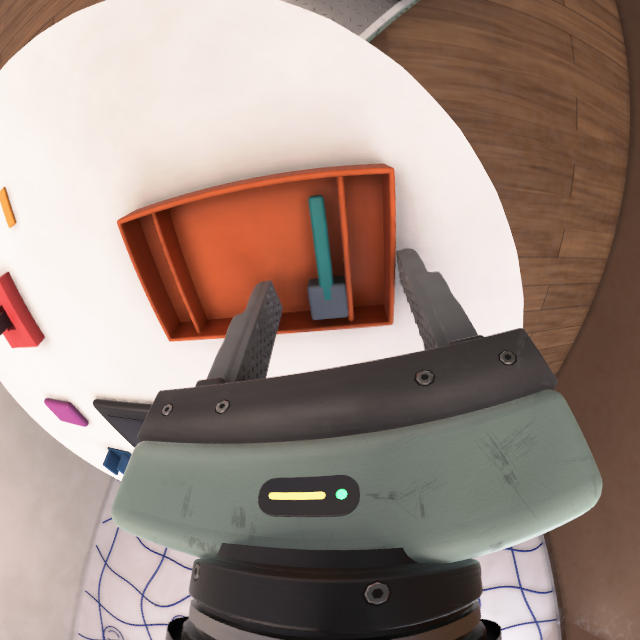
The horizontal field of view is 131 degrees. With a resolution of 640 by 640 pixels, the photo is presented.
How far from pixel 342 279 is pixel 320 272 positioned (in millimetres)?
15

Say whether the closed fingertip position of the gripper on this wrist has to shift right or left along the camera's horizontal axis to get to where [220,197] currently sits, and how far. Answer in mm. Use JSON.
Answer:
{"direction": "left", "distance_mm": 63}

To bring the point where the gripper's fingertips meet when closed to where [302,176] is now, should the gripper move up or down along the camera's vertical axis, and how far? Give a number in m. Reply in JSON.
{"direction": "up", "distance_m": 0.042}

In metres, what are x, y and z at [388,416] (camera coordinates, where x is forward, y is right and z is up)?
(0.053, 0.014, -0.019)

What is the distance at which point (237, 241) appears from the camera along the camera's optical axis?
151 millimetres

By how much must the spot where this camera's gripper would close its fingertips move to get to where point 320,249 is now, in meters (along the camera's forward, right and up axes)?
(-0.008, -0.009, 0.015)

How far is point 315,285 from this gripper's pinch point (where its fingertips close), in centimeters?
1.2

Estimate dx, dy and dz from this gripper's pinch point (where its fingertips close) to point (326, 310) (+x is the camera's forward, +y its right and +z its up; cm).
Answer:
(1.0, -0.5, -1.6)

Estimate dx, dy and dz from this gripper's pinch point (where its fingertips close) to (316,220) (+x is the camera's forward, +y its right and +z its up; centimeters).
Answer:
(-1.6, -1.1, 2.9)

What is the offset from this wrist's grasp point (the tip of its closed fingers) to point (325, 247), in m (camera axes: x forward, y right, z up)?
(-0.009, -0.006, 0.016)

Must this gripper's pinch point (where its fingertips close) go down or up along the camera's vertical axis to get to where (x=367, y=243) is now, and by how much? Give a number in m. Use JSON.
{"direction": "up", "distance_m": 0.021}

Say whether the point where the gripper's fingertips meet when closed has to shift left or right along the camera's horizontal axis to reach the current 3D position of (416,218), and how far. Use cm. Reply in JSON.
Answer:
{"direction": "right", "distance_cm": 4.6}

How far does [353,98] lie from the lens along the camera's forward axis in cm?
10.6

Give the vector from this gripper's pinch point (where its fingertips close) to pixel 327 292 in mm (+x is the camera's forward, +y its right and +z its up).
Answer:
(4, -5, -6)

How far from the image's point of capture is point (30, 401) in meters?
0.32

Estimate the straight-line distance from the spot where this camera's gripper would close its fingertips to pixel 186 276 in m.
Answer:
0.09

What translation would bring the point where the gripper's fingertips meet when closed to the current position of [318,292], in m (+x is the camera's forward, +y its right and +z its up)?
(0.004, -0.010, -0.006)

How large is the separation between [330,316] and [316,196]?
68 mm

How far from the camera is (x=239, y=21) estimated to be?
77 millimetres
